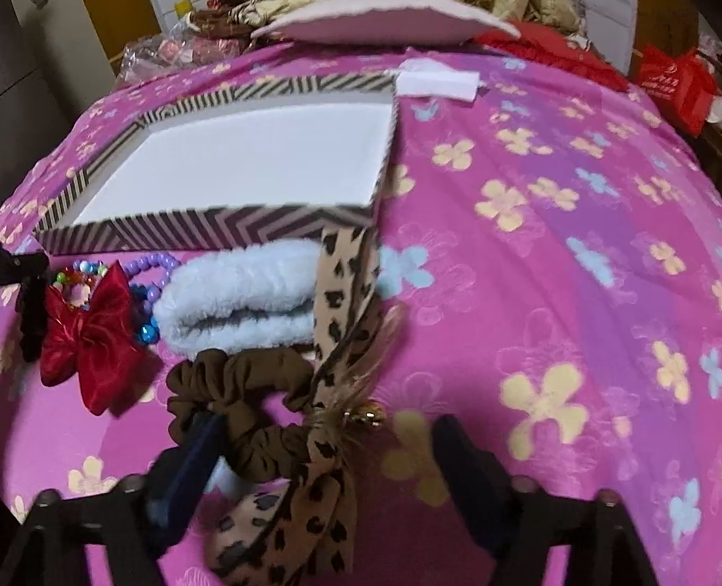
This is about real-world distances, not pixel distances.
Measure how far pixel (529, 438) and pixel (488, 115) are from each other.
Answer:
30.2cm.
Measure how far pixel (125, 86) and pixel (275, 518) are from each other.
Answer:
122.2cm.
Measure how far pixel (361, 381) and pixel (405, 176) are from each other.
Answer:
15.6cm.
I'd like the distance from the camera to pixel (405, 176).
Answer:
22.2cm.
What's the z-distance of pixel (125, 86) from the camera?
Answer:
70.0cm.
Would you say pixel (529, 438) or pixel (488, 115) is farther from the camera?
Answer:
Pixel (488, 115).
